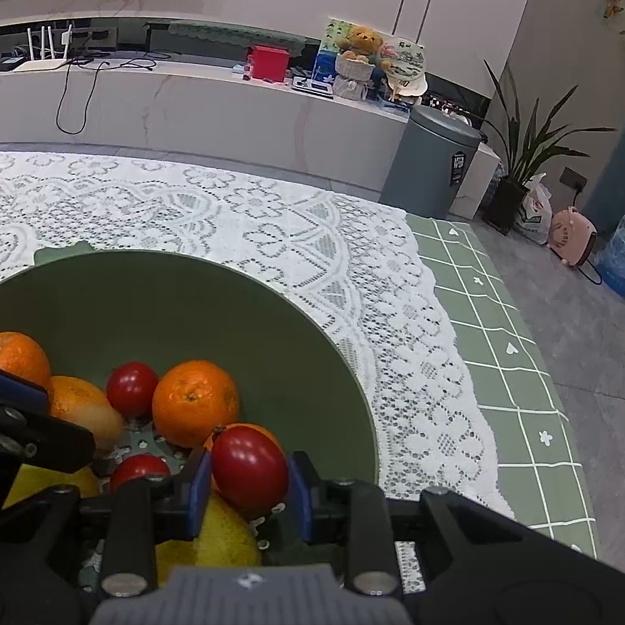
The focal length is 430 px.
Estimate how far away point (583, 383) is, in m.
1.028
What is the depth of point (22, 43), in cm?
123.0
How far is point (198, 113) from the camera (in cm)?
131.8
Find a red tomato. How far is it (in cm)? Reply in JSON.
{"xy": [132, 383], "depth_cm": 22.5}
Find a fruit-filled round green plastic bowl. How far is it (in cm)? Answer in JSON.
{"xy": [97, 311], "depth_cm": 22.1}
